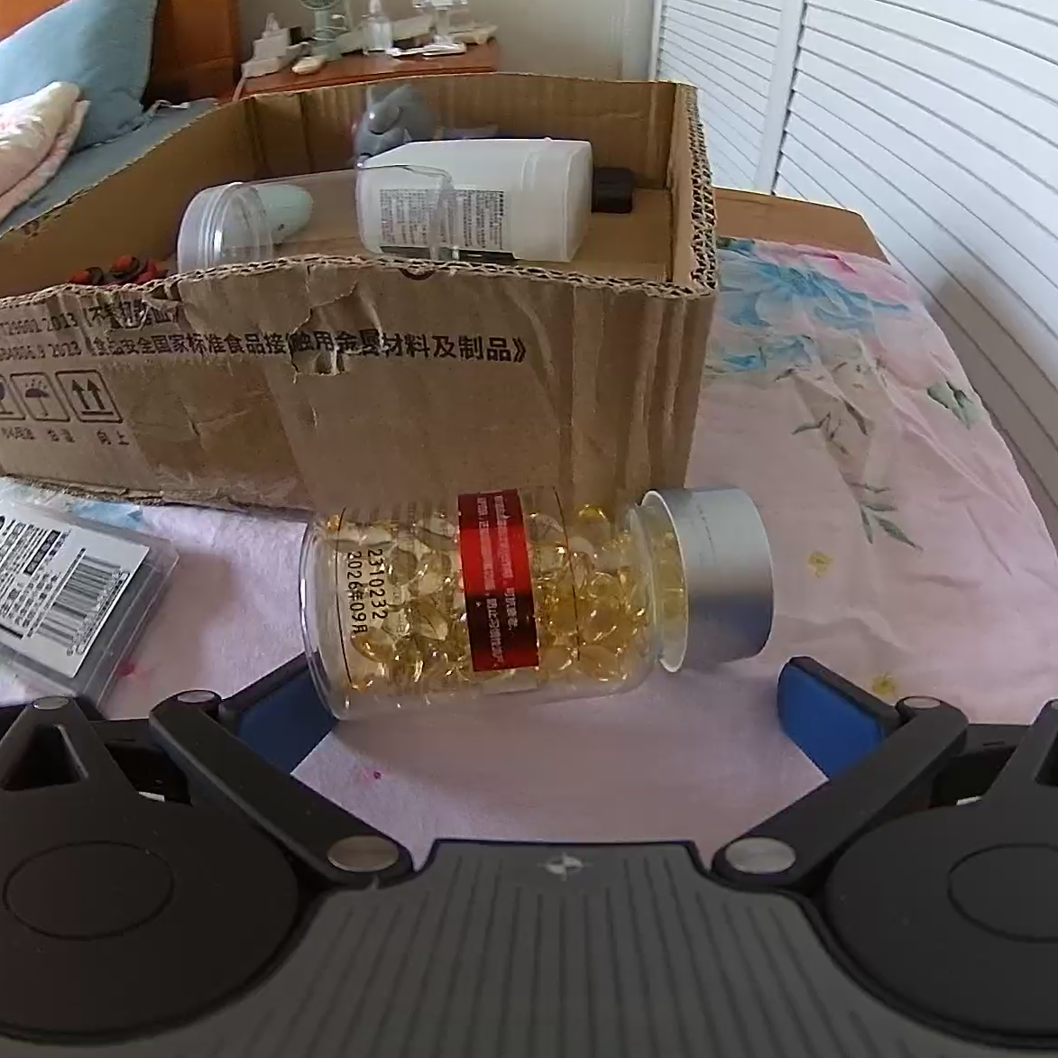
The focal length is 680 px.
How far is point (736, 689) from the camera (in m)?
0.15
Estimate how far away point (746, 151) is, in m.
0.77
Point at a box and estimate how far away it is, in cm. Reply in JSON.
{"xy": [406, 391], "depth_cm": 14.2}
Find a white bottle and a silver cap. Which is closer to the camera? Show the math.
White bottle: at (478, 197), depth ≈ 22.0 cm
Silver cap: at (728, 575), depth ≈ 12.2 cm
Compare the depths: 12.2 < 22.0
Answer: silver cap
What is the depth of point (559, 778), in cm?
13.6
